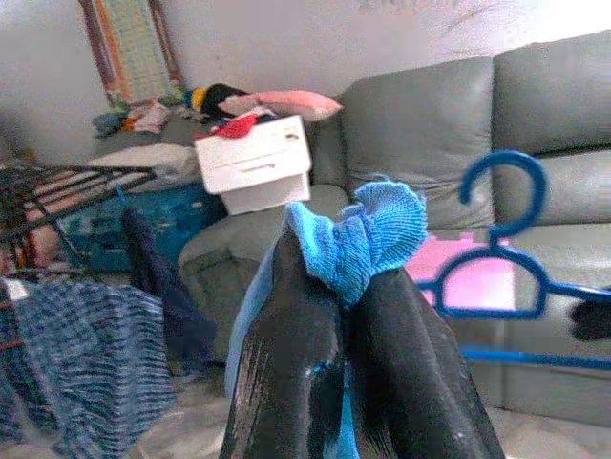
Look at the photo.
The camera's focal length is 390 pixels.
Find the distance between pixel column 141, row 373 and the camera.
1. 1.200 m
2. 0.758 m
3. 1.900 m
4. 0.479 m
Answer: 2
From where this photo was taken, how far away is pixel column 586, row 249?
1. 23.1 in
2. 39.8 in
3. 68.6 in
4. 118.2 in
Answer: 2
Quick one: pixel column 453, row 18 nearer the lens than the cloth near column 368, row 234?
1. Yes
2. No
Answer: 2
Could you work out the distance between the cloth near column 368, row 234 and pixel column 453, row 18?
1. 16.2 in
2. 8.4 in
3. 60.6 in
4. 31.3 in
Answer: 3
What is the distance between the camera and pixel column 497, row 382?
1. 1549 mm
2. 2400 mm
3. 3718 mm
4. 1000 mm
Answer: 4
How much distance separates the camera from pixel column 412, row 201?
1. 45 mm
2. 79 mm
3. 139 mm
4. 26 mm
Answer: 2
